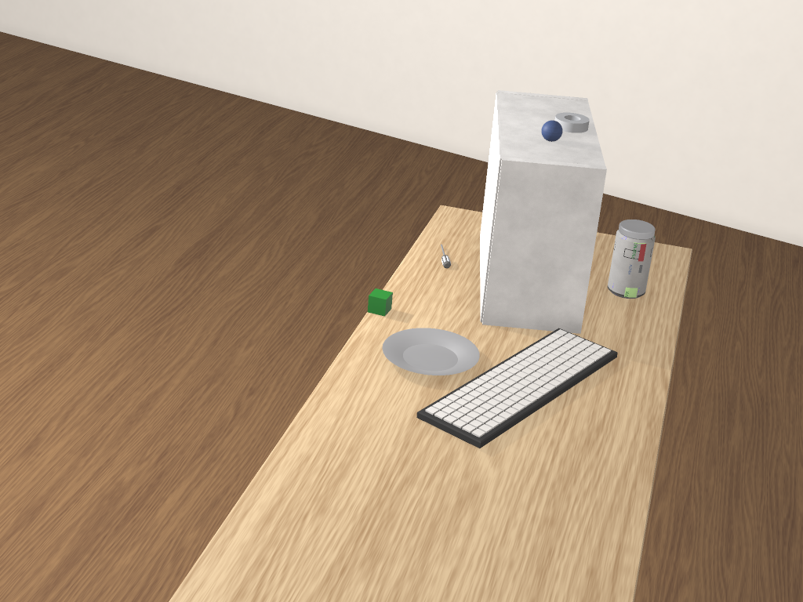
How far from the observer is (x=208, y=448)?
3153 millimetres

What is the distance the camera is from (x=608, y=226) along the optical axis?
183.78 inches

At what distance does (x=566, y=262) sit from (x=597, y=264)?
37.7 cm

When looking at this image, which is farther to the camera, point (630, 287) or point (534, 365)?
point (630, 287)

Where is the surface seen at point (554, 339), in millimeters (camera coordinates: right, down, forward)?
(285, 72, 2334)

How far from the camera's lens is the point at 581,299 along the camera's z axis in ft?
7.77

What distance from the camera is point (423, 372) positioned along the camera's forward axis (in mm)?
2190

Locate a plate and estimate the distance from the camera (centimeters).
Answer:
(430, 351), 228.3 centimeters

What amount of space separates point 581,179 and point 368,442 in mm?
637

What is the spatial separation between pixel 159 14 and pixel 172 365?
9.117 feet

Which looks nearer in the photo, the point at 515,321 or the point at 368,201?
the point at 515,321

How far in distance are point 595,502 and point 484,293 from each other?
0.59 metres

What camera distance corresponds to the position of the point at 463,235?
2781 millimetres

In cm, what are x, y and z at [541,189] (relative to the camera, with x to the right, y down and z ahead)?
(25.3, -20.2, 227.5)

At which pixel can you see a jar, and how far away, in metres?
[631, 259], 2.511 metres

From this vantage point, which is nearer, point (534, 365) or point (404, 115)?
point (534, 365)

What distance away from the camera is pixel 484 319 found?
94.40 inches

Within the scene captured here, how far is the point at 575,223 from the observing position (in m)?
2.30

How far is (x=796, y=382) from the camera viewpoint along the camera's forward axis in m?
3.70
